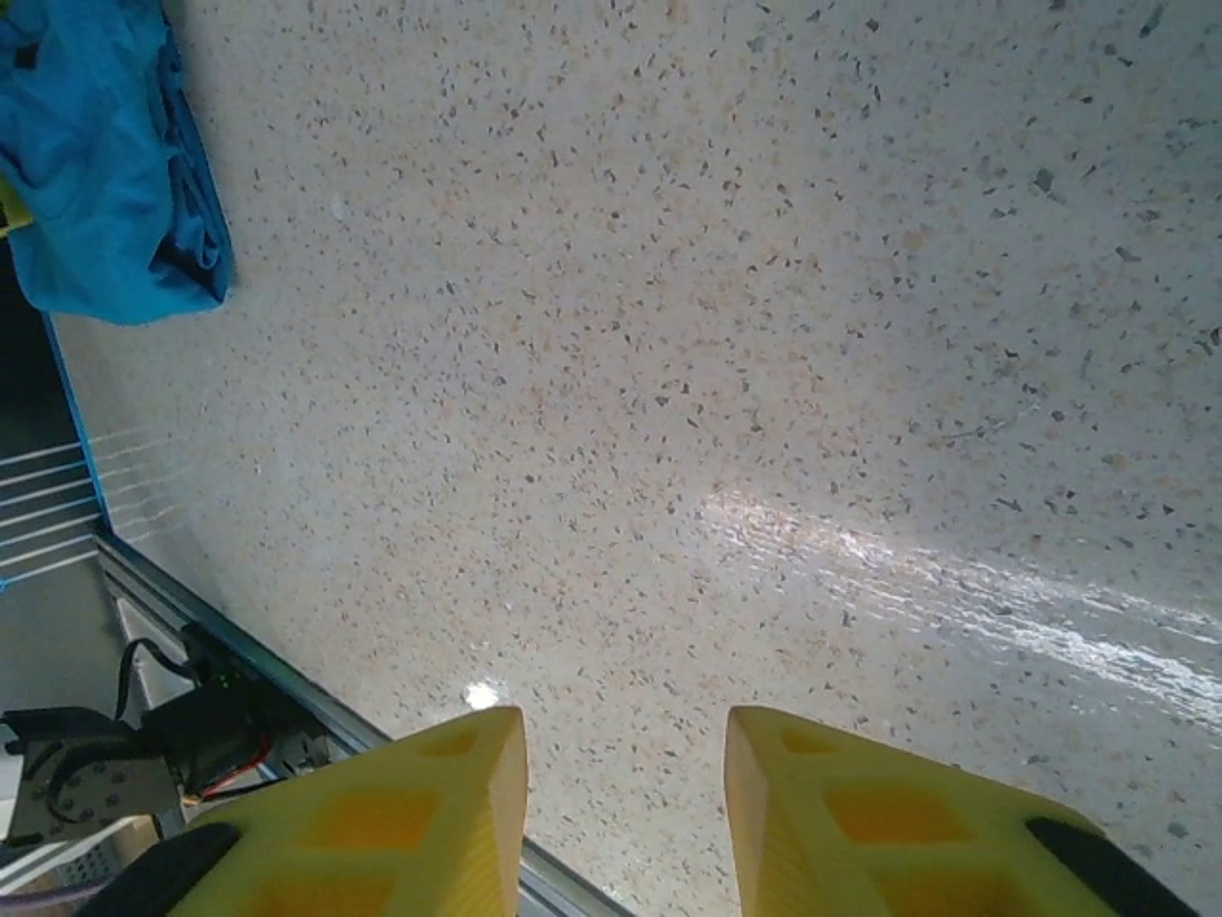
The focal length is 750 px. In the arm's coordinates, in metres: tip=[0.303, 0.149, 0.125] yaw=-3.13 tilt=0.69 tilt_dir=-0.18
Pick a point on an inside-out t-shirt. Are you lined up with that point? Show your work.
Inside-out t-shirt: pixel (105, 172)
Spot straight below the gripper: (930, 481)
Offset right in the image ≈ -0.363 m
Offset up in the image ≈ 0.081 m
Image right, in the arm's axes = (cos(yaw), sin(yaw)) = (cos(-3.13), sin(-3.13)) = (-1.000, -0.012)
Image up, in the arm's axes = (-sin(yaw), cos(yaw)) = (0.012, -1.000)
Move = offset right · image right + offset up · image up = -0.363 · (-1.000, -0.012) + 0.081 · (0.012, -1.000) = (0.364, -0.077) m
Target = tip + move = (0.303, 0.149) + (0.364, -0.077) = (0.667, 0.072) m
Distance to move = √(0.364² + (-0.077)²) = 0.372 m
Lined up (within 0.02 m)? 0.372 ≥ 0.02, so no
